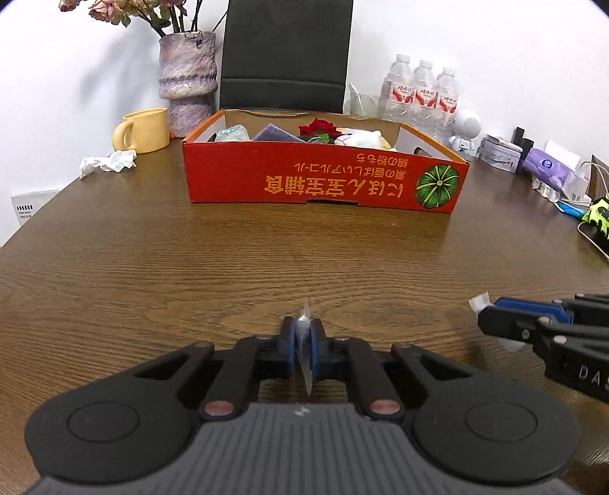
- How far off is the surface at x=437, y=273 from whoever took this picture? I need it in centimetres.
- 23.2 cm
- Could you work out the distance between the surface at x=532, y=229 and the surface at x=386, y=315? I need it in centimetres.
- 34.7 cm
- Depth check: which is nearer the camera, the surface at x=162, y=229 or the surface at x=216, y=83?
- the surface at x=162, y=229
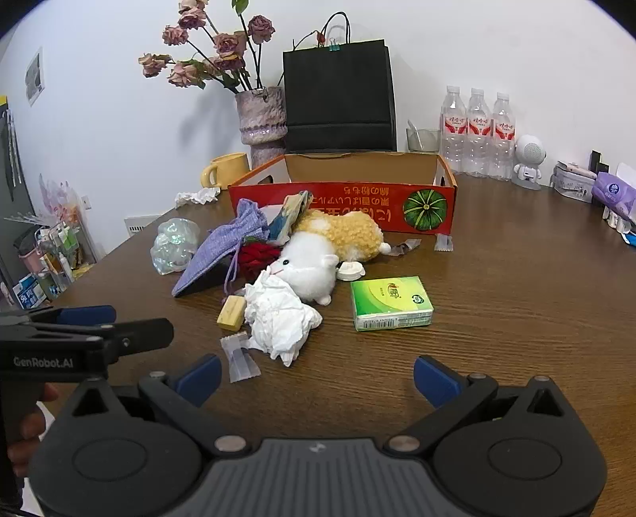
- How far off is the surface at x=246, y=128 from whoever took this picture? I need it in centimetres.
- 66.7 cm
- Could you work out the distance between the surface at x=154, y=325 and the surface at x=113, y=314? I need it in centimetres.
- 11.0 cm
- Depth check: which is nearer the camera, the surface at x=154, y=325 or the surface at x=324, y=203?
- the surface at x=154, y=325
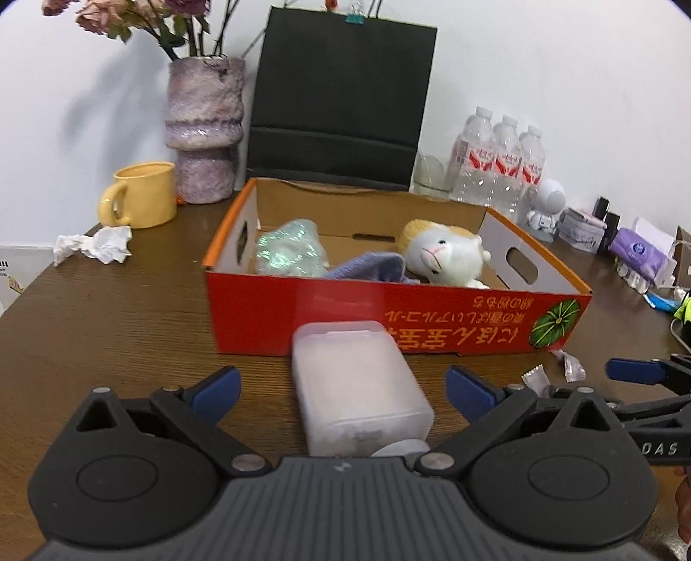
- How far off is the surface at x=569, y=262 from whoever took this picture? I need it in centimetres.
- 52.2 cm
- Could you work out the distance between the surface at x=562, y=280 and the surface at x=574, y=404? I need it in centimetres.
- 26.9 cm
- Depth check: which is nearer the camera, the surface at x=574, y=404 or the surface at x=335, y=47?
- the surface at x=574, y=404
